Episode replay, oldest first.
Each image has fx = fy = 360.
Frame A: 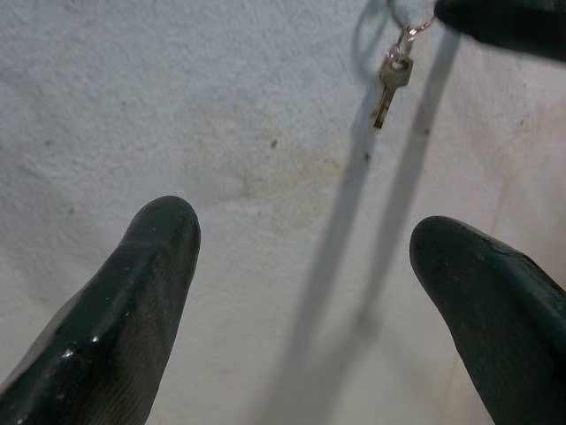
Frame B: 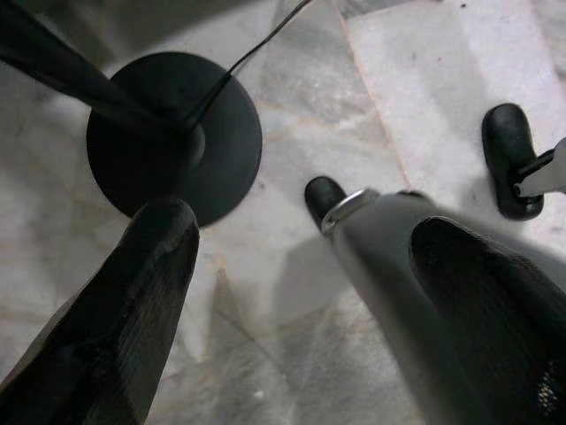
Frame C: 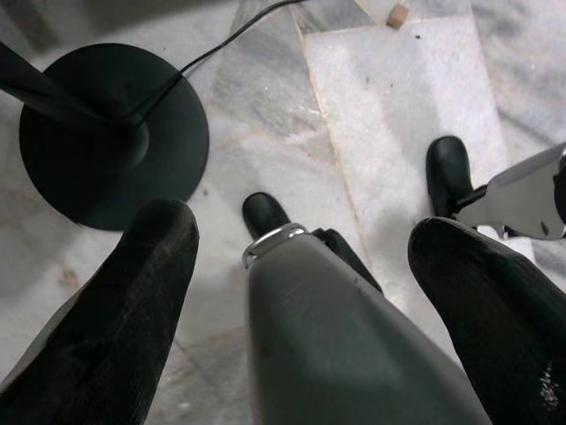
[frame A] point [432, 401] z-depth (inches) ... 18.3
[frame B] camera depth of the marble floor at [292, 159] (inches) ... 23.8
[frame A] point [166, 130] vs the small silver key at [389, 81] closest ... point [166, 130]
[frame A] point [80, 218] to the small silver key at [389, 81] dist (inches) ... 7.0
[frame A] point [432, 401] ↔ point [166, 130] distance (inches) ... 19.0
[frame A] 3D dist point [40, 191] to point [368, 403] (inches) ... 14.2
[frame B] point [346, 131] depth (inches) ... 23.6
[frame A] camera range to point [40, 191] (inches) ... 5.7
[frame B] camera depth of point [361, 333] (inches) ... 24.6
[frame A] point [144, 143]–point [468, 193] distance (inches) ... 10.3
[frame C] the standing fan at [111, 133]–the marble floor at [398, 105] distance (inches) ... 18.3
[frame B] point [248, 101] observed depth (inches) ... 23.1
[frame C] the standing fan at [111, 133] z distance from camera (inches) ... 21.5
